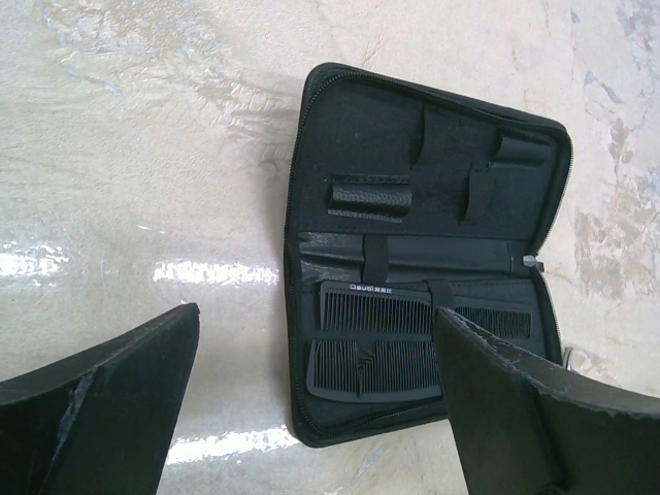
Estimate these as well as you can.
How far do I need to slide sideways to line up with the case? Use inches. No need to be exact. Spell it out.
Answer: Right: two inches
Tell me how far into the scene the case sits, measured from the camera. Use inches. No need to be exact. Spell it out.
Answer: Nine inches
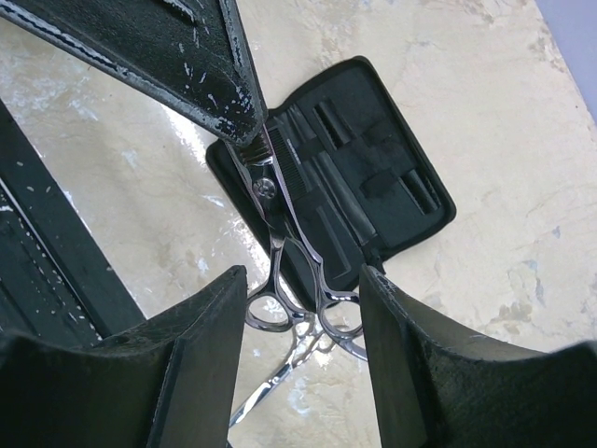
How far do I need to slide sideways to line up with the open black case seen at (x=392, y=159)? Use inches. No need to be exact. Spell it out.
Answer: Right: four inches
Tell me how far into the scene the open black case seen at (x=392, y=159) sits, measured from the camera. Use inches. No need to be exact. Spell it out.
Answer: Sixteen inches
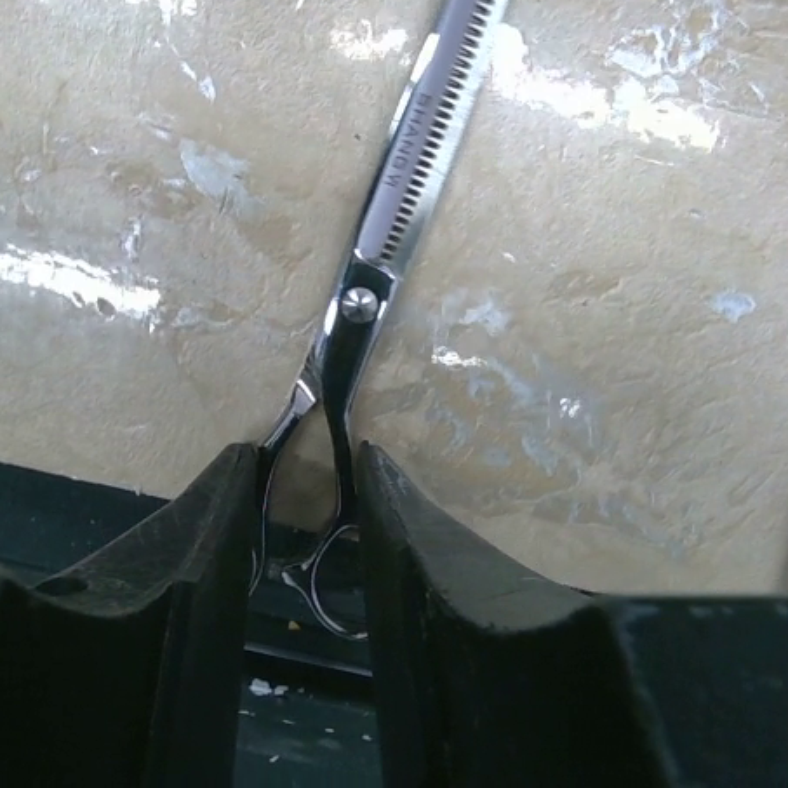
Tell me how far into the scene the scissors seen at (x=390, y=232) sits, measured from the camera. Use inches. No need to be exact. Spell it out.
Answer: Five inches
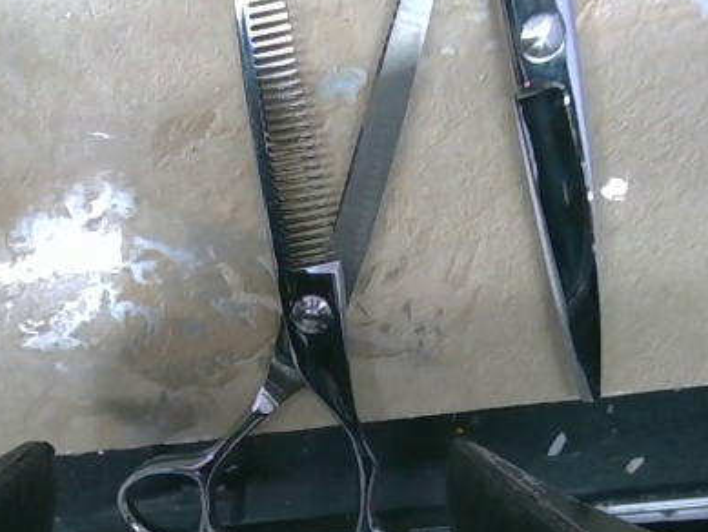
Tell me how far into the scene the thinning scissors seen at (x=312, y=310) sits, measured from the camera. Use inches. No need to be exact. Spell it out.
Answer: Six inches
